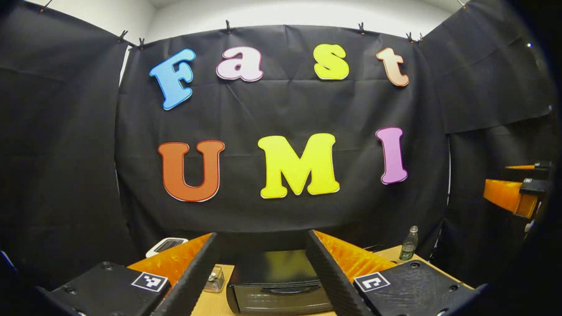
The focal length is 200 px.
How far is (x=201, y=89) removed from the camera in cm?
78.5

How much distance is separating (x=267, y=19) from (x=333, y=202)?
4.090ft

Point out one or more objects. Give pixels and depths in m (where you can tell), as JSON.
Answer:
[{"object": "black electric oven", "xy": [278, 290], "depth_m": 0.341}, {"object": "bottle", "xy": [409, 244], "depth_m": 0.505}, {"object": "small glass jar", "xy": [214, 280]}]

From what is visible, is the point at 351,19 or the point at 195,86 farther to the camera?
the point at 351,19

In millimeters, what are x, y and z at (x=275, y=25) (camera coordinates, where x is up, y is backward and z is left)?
(809, -847, 16)

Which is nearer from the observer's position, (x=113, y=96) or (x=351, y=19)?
(x=113, y=96)

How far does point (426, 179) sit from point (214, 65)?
1.205 metres

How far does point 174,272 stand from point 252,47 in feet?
3.324

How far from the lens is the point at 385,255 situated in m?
0.647

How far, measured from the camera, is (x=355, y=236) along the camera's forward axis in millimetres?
762

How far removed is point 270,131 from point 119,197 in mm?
753

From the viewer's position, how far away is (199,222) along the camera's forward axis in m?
0.713

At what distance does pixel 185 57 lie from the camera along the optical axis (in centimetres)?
78.2

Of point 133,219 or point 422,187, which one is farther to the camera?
point 422,187

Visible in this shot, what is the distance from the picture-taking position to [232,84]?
2.619 feet

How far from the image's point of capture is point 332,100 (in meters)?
0.822

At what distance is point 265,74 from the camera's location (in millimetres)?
822

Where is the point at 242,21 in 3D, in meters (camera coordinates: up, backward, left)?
(0.897, -0.880, 0.210)
